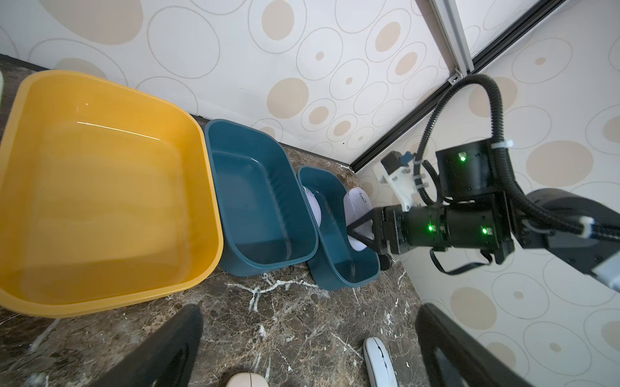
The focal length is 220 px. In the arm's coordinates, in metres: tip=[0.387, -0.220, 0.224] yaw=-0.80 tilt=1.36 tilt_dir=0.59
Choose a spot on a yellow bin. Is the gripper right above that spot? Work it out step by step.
Yellow bin: pixel (110, 227)
Where the gripper would land: (165, 383)
Offset right in the image ≈ -0.111 m
Offset up in the image ≈ 0.116 m
Image right, in the arm's axes = (cos(yaw), sin(yaw)) = (cos(-0.80), sin(-0.80)) = (0.697, -0.717)
Image up, in the arm's axes = (-sin(yaw), cos(yaw)) = (0.717, 0.697)
Move = offset right × image right + offset up × image up = -0.111 × (0.697, -0.717) + 0.116 × (0.717, 0.697) = (0.006, 0.160) m
Goal = tip + move = (0.387, -0.220) + (0.006, 0.160) = (0.393, -0.060) m
Length of the move = √(0.006² + 0.160²) = 0.160 m
Lined up (within 0.02 m)? 0.160 ≥ 0.02, so no
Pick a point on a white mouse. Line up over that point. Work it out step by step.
White mouse: pixel (373, 358)
Where the gripper would land: (165, 383)
Offset right in the image ≈ 0.303 m
Offset up in the image ≈ 0.055 m
Image right, in the arm's axes = (cos(yaw), sin(yaw)) = (cos(-0.80), sin(-0.80)) = (0.697, -0.717)
Image up, in the arm's axes = (-sin(yaw), cos(yaw)) = (0.717, 0.697)
Move = offset right × image right + offset up × image up = 0.303 × (0.697, -0.717) + 0.055 × (0.717, 0.697) = (0.251, -0.179) m
Goal = tip + move = (0.387, -0.220) + (0.251, -0.179) = (0.638, -0.399) m
Length of the move = √(0.251² + (-0.179)²) = 0.308 m
Already lined up (within 0.02 m)? 0.308 ≥ 0.02, so no
